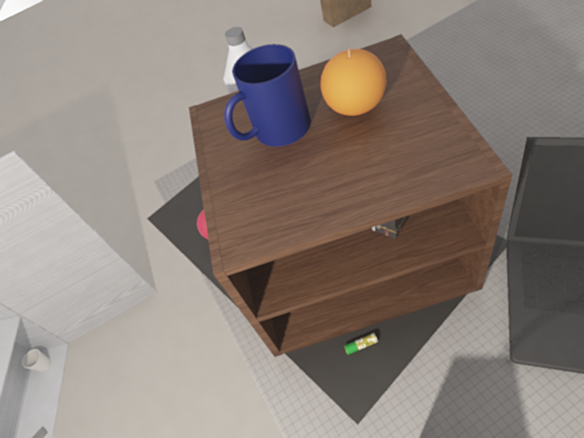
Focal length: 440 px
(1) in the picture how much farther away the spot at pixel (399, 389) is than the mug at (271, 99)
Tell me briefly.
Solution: 11.2 centimetres farther.
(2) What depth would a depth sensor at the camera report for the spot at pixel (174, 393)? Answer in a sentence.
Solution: It's about 162.1 centimetres away.
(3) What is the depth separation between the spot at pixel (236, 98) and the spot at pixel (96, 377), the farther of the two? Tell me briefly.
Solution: 120.4 centimetres farther.
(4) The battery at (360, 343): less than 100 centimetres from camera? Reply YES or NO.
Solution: YES
